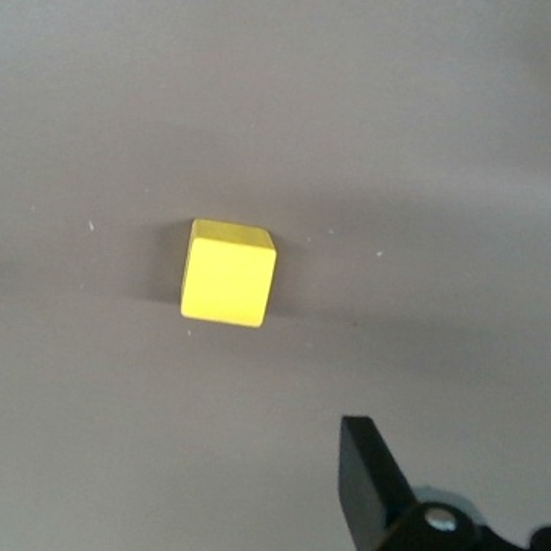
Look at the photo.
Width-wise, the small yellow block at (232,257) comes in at 0.05 m.
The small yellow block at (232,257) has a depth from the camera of 0.35 m.
